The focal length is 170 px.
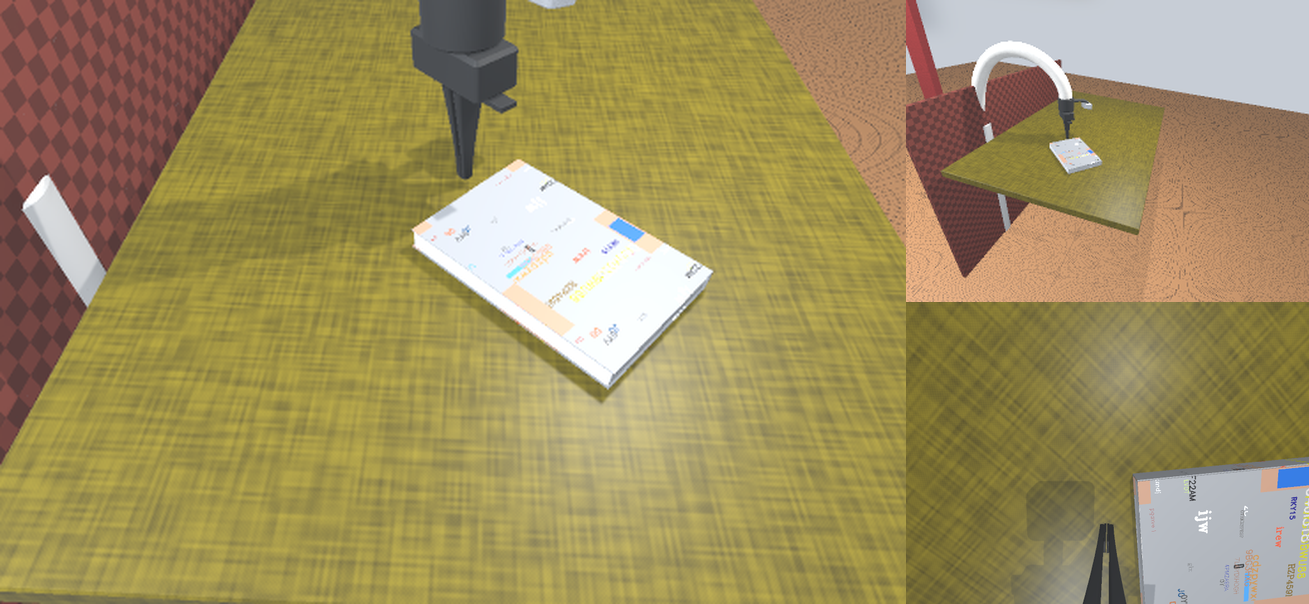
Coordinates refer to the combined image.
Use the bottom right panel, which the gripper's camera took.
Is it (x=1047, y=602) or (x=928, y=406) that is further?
(x=1047, y=602)

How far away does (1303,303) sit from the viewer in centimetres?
14.9

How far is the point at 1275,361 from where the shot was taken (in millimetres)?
156

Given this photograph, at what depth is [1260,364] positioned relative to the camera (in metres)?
0.156

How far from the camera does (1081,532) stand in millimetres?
173

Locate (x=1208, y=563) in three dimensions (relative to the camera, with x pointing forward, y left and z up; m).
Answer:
(0.160, -0.098, -0.107)

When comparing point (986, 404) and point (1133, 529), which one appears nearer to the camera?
point (986, 404)

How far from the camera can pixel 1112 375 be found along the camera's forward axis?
151mm

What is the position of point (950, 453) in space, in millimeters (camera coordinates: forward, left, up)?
(155, 148, 0)

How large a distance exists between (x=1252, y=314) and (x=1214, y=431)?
0.108 metres

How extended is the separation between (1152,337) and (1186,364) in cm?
4.0

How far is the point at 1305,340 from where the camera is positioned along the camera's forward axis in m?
0.154

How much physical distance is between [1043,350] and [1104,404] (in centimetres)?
7.0

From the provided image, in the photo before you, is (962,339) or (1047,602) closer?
(962,339)

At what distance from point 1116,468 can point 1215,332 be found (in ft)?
0.503

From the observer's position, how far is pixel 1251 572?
16.3cm

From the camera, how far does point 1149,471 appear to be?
166 millimetres
